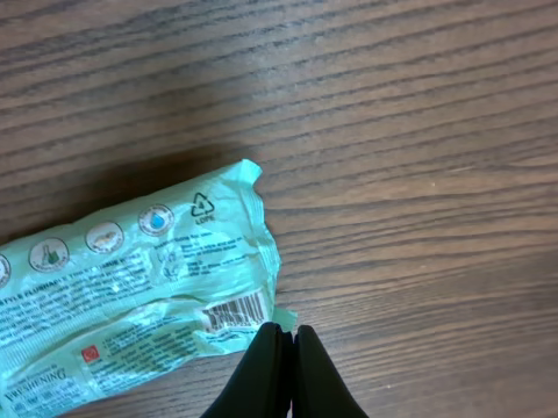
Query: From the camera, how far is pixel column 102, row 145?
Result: Pixel column 102, row 145 sits about 0.152 m away.
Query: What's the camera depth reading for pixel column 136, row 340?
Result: Pixel column 136, row 340 sits about 0.150 m away.
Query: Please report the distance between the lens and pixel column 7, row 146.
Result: About 0.147 m.
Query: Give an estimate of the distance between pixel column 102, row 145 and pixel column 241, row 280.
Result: Approximately 0.078 m.
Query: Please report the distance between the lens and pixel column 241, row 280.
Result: About 0.156 m.
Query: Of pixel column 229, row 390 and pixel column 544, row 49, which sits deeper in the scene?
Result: Pixel column 544, row 49 lies farther out.
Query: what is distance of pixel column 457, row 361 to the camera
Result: Maybe 0.212 m.
